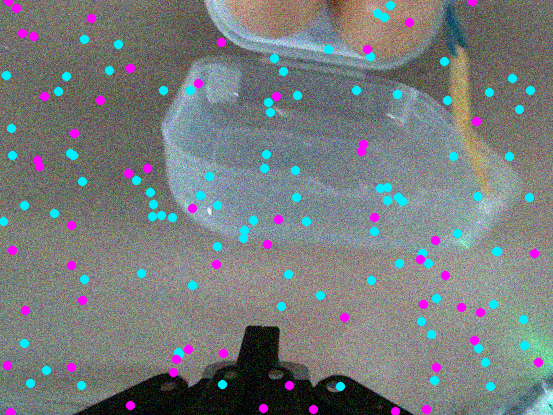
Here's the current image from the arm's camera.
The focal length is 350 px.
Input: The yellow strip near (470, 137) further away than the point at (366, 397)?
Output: Yes.
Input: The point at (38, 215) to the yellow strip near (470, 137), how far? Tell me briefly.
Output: Around 30.7 cm.
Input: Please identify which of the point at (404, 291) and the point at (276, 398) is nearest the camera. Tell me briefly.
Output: Closer: the point at (276, 398)
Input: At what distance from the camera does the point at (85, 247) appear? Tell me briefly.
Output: That's 28.4 cm.
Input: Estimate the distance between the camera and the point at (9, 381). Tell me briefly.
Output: 43.4 cm from the camera.
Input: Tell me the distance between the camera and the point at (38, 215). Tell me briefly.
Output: Roughly 25.9 cm from the viewpoint.
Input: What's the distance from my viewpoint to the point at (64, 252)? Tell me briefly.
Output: 28.6 cm.
